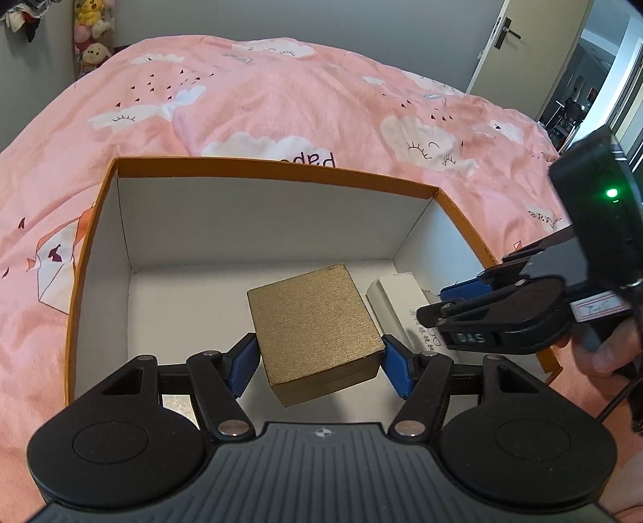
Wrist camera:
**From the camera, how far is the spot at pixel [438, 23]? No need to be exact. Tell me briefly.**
The camera is separated from the spot at pixel [438, 23] by 1.27 meters.

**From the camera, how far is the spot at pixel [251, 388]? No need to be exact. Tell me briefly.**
The camera is separated from the spot at pixel [251, 388] by 0.21 meters.

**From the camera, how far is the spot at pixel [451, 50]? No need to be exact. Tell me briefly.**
The camera is separated from the spot at pixel [451, 50] by 1.41 meters.

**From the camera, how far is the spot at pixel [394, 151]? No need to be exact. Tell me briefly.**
The camera is separated from the spot at pixel [394, 151] by 0.47 meters.

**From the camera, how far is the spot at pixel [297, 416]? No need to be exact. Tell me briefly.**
The camera is separated from the spot at pixel [297, 416] by 0.20 meters.

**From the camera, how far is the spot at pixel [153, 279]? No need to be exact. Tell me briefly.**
The camera is separated from the spot at pixel [153, 279] by 0.23 meters.

